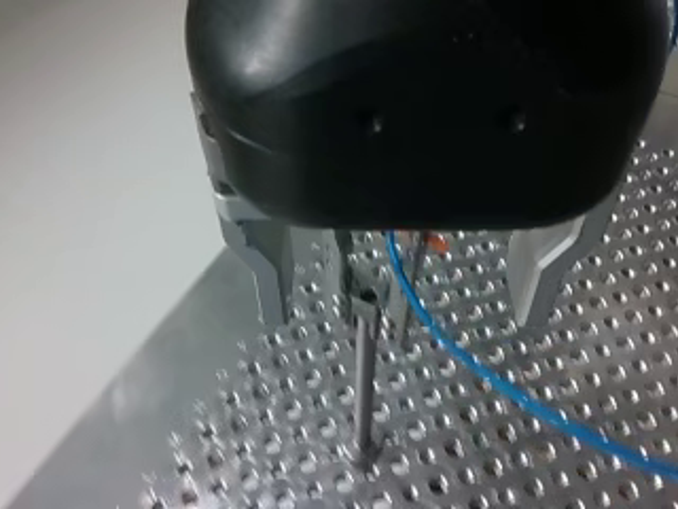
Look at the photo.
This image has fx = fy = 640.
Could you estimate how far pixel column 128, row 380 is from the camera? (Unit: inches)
13.3 inches, roughly.

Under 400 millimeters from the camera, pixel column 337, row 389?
Yep.

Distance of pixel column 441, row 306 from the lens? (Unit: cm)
Its depth is about 36.7 centimeters.

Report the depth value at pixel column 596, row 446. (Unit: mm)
313 millimeters or so.

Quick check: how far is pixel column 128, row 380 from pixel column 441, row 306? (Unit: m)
Roughly 0.175 meters in a straight line.

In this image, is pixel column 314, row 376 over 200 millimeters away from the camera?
Yep.

